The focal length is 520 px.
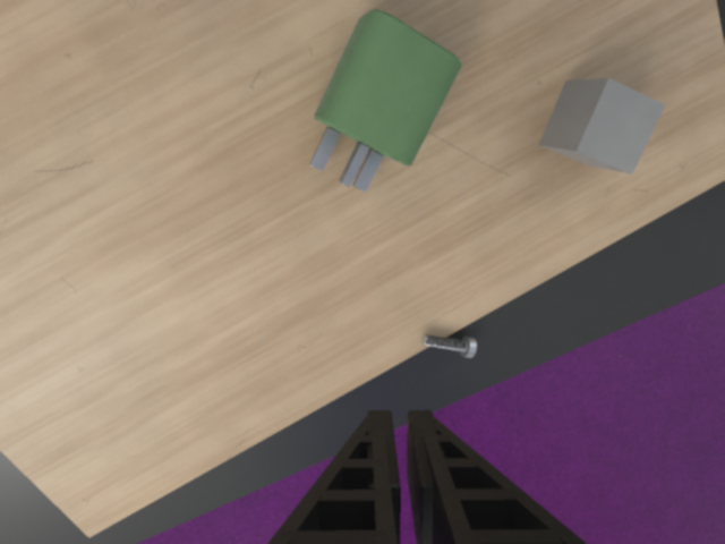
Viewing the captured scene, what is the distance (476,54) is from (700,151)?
141mm

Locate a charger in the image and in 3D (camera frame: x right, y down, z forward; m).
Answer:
(383, 95), at (0.008, -0.068, 0.198)

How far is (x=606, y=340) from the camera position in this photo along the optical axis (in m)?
1.100

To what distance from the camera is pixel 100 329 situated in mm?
243

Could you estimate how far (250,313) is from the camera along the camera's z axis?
0.256 metres

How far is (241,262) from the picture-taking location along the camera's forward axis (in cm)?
24.7

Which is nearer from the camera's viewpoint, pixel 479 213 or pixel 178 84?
pixel 178 84

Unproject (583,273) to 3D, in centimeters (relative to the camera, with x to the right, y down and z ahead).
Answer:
(12.5, 0.1, 29.0)

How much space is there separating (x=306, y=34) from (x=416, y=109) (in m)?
0.062

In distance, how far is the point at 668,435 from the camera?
1228 mm

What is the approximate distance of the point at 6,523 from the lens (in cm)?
26.6

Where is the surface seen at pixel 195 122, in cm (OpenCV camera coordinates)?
(-7.3, -6.5, 22.4)

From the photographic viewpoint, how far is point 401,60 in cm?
19.6

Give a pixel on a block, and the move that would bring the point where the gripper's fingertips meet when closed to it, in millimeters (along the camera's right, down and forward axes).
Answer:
(602, 124), offset (96, -111, 90)

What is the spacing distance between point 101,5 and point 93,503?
0.240 meters

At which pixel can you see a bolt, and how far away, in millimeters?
[452, 343], 277 millimeters

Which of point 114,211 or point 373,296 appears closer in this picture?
point 114,211

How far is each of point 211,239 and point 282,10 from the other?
0.105 meters

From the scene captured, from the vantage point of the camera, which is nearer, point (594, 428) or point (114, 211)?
point (114, 211)

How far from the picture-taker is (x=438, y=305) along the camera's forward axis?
27.7 centimetres
